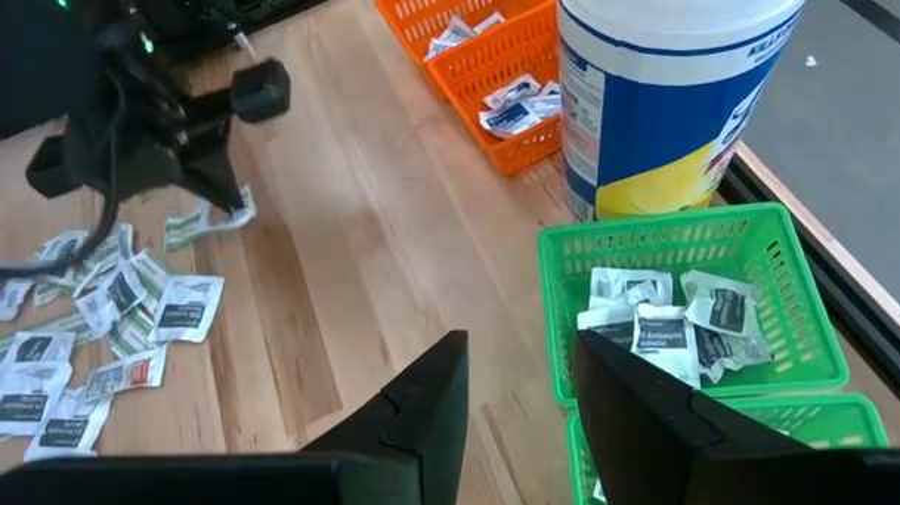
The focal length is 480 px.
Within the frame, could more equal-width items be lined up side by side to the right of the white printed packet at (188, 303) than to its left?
yes
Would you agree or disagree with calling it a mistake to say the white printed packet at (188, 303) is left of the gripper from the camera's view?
disagree
